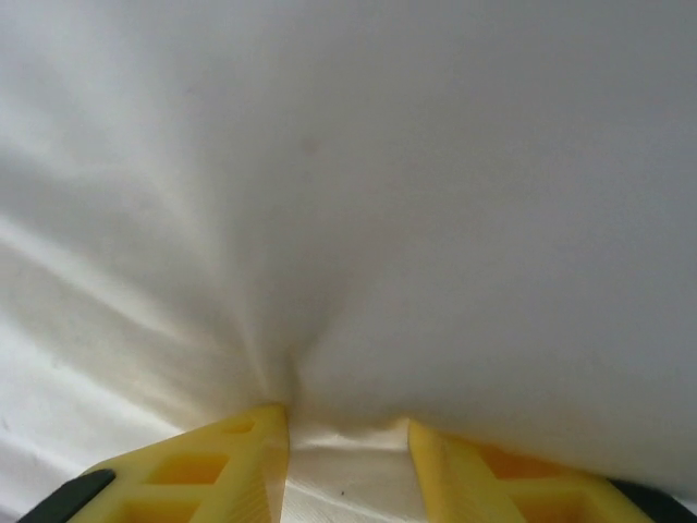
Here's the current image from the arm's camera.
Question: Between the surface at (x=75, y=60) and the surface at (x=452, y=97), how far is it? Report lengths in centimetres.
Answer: 6.6 centimetres.

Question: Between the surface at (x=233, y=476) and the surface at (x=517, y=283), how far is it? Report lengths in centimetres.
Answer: 5.6 centimetres.

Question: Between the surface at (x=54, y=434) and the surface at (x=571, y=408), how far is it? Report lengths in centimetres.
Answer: 14.3 centimetres.

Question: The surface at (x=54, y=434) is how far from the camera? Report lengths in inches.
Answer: 5.1 inches.

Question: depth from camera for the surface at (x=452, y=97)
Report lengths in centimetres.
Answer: 6.4 centimetres.

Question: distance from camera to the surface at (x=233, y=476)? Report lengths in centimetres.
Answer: 6.3 centimetres.

